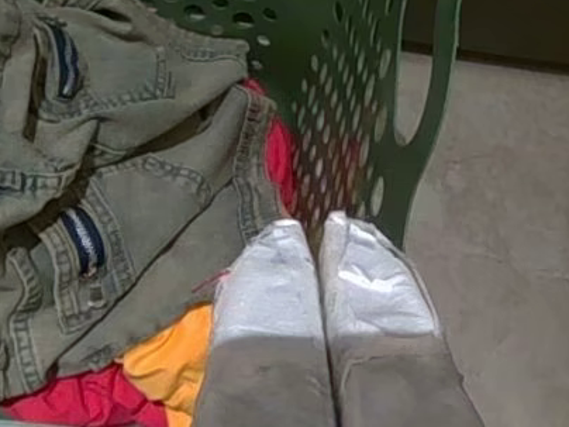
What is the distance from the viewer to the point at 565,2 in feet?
2.368

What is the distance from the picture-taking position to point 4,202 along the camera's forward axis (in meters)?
0.515

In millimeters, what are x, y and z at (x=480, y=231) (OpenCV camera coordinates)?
(159, 15, 750)

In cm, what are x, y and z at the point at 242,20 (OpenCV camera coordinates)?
(-3.3, -14.7, 70.9)

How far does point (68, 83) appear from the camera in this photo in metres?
0.586

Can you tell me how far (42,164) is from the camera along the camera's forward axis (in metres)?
0.529

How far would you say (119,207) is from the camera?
1.895 feet

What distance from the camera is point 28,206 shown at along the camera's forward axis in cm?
52.2

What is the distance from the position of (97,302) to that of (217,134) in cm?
14.7

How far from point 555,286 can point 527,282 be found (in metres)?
0.023

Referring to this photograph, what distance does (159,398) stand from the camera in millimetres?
600

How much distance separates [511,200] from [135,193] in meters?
0.334

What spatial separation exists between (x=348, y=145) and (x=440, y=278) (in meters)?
0.226

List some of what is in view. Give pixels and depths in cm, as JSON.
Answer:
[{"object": "clothes", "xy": [68, 196], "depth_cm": 57.0}]

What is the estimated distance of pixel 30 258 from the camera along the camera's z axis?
1.821 feet
